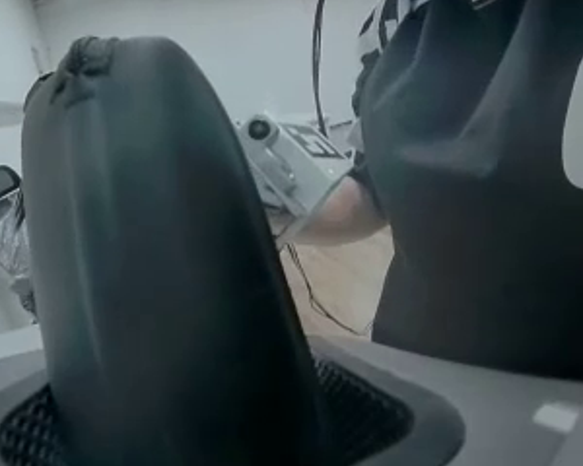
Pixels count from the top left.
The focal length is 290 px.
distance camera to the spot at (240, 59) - 3.414 m.
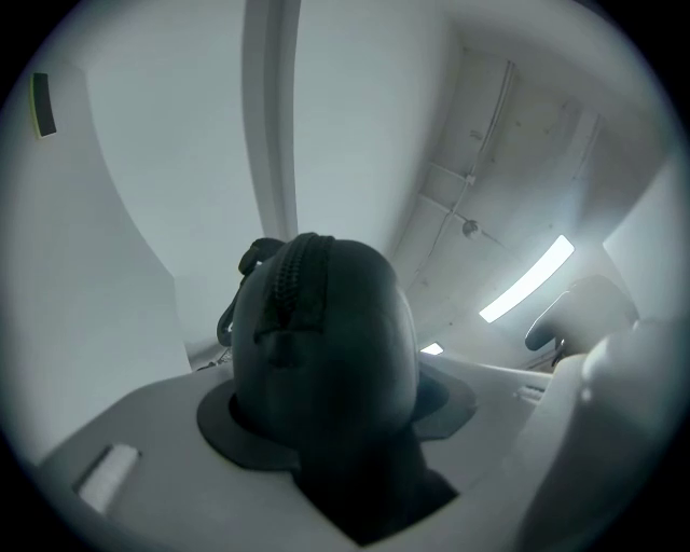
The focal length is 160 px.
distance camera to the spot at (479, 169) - 1.115 m.
